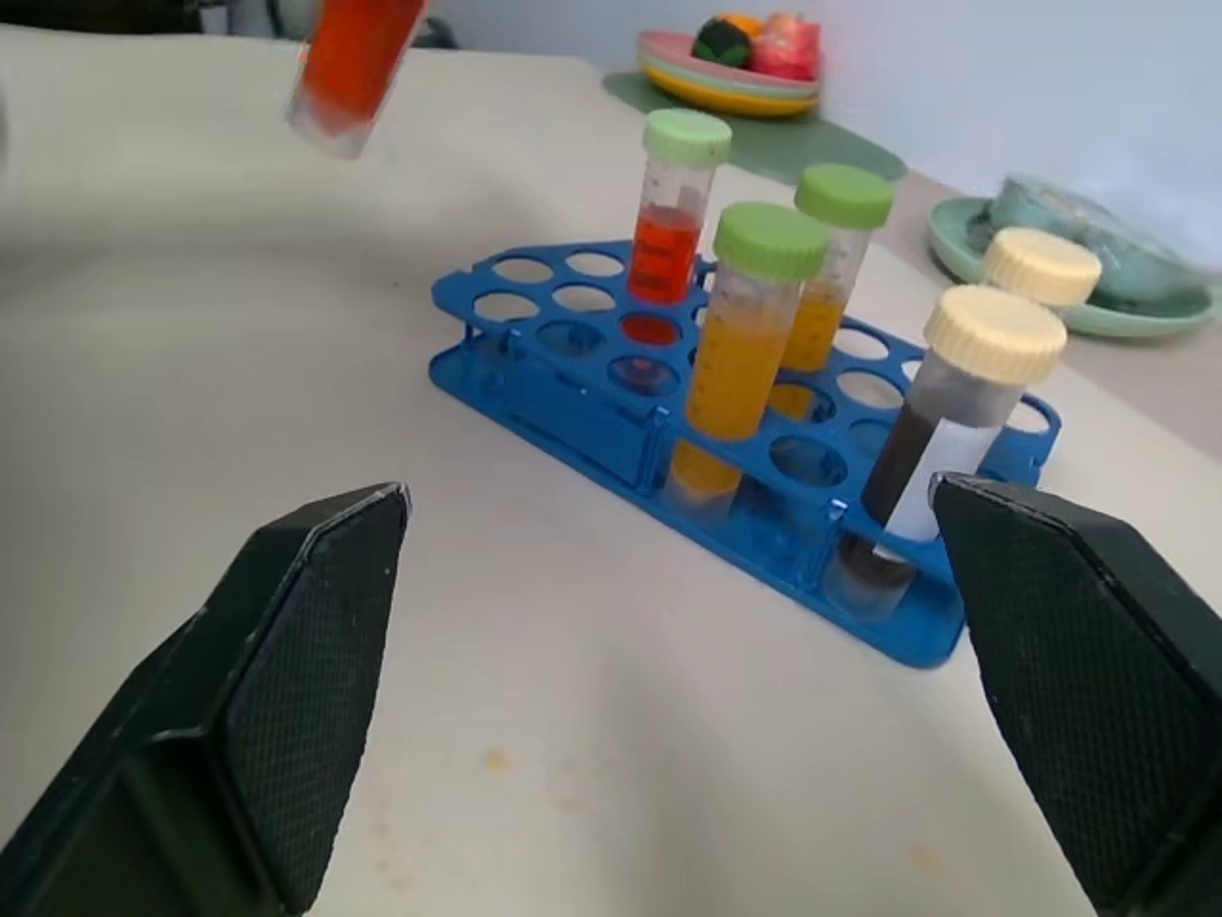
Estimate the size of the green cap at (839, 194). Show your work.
Physical span ≈ 3.3 cm
Opposite edges: (800, 181), (889, 211)
Span in the image = √((889 - 800)² + (211 - 181)²) = 94 px
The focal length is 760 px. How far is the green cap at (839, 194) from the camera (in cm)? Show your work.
Distance from the camera = focal length × physical span / span in the image = 760 × 3.3 / 94 = 26.7 cm
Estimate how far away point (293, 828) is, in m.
0.066
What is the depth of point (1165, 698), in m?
0.061
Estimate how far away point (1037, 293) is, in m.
0.236
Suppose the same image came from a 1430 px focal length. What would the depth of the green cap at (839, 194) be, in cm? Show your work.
Distance from the camera = focal length × physical span / span in the image = 1430 × 3.3 / 94 = 50.2 cm
